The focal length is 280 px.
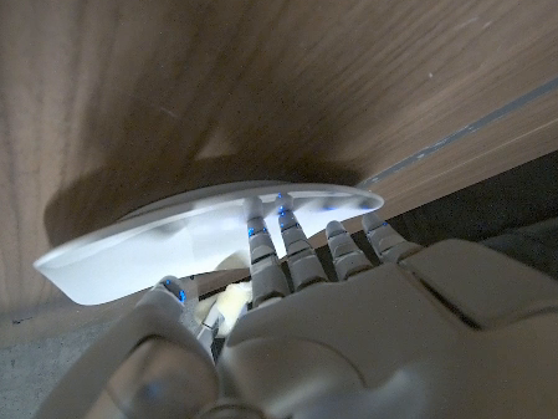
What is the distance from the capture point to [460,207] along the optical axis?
45.1cm

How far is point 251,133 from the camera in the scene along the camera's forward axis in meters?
0.122

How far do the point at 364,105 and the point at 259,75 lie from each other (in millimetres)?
57

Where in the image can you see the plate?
(180, 235)

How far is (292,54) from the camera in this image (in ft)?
0.288

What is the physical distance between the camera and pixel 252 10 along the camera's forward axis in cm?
7.1

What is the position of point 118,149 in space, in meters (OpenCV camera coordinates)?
(-0.063, -0.021, 0.107)

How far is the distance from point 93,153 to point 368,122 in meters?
0.124

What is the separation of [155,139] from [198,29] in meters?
0.049

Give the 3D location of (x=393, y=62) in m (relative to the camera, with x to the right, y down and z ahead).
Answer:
(0.043, -0.051, 0.106)

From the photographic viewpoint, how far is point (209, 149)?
124mm

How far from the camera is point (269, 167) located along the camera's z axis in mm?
150

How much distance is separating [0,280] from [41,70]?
227 millimetres

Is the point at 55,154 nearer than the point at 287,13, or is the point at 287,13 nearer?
the point at 287,13

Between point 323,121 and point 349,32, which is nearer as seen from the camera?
point 349,32

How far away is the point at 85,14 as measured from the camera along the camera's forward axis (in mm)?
60

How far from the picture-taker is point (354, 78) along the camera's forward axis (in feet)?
0.352
